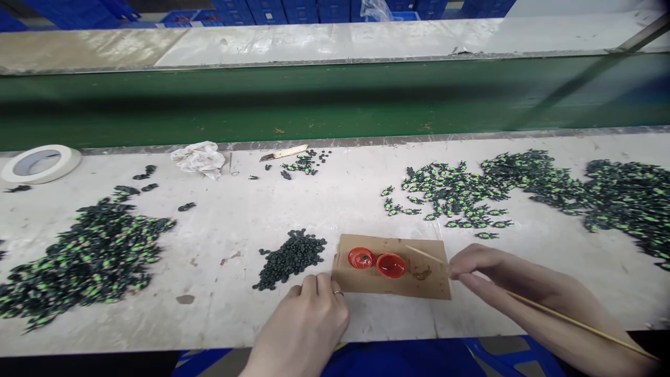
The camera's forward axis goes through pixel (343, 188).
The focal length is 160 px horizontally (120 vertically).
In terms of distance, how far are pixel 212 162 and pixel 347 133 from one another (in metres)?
0.293

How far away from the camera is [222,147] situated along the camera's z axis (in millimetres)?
354

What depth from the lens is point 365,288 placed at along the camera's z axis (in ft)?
0.761

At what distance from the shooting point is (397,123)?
15.59 inches

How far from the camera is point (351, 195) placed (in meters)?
0.300

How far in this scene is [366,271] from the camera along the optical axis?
240 mm

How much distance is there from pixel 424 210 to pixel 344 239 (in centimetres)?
15.2

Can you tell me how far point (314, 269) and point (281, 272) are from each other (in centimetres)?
4.9

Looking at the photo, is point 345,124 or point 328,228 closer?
point 328,228

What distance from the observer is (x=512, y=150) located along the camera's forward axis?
34.1 cm

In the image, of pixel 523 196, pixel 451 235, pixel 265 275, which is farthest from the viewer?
pixel 523 196

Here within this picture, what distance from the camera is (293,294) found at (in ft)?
0.555

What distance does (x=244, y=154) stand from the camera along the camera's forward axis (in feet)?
1.125

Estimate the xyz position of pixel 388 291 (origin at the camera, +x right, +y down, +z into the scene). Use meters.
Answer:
(0.063, 0.192, 0.229)

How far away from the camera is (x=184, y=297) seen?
234 millimetres

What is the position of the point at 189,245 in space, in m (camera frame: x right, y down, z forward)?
(-0.255, 0.125, 0.266)

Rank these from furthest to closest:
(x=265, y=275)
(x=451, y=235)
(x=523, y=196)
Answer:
(x=523, y=196) > (x=451, y=235) > (x=265, y=275)

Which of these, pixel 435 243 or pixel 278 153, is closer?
pixel 435 243

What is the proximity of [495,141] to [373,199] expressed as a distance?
328 mm

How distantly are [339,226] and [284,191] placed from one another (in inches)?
5.26

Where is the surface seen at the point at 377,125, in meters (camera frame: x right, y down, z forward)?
(0.079, -0.199, 0.390)

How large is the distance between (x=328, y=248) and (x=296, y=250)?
48 mm
